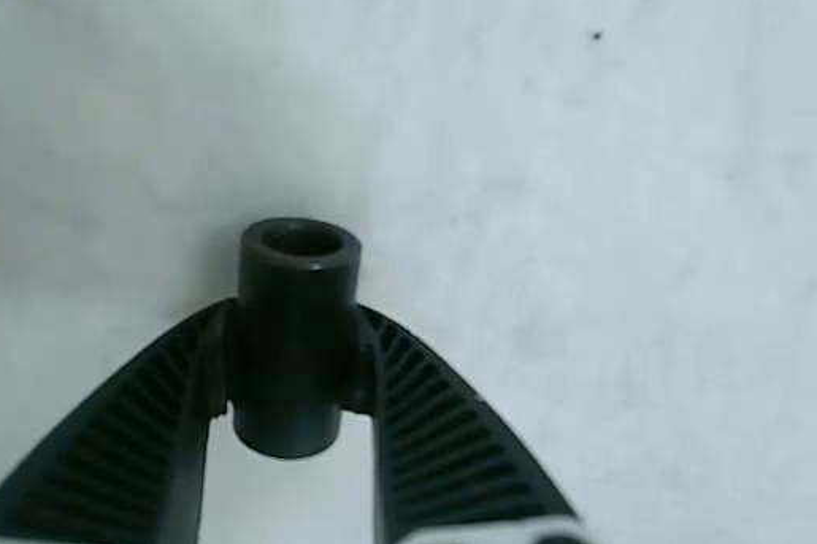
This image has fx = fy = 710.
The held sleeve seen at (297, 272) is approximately 2.2 cm in width.
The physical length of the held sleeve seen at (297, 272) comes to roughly 4.3 cm.
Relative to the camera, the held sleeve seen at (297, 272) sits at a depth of 11.4 cm.
